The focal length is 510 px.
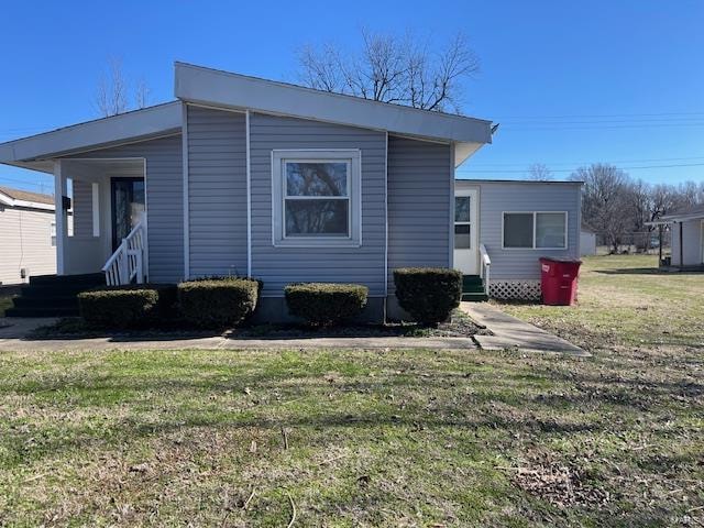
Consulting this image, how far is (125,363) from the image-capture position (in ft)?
18.4

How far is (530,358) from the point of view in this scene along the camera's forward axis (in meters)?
6.12

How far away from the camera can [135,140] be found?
9359mm

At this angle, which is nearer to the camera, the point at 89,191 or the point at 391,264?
the point at 391,264

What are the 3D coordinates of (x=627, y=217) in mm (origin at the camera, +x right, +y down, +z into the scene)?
(33623, -5705, 62500)

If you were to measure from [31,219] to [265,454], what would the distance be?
1833 centimetres

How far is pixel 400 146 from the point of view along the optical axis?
335 inches

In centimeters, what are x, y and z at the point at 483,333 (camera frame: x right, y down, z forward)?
(195, 104, 760)

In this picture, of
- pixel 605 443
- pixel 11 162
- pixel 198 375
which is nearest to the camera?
pixel 605 443

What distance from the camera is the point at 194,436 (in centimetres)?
357

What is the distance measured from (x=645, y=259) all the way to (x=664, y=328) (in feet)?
120

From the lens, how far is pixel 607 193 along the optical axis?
220ft

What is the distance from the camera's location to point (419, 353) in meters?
6.26

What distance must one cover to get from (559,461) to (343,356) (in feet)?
10.2

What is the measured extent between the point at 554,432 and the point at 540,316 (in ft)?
22.6

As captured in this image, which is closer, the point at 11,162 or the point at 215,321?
the point at 215,321

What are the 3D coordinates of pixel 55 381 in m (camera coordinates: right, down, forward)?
(-2.84, 1.12, 4.91)

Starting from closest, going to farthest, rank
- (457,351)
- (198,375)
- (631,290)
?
(198,375) → (457,351) → (631,290)

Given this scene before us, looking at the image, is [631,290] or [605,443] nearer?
[605,443]

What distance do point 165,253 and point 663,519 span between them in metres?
8.56

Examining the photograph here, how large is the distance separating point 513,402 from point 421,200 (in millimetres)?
4746

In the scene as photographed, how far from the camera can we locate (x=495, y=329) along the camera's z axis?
811cm

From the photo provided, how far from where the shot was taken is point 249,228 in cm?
810
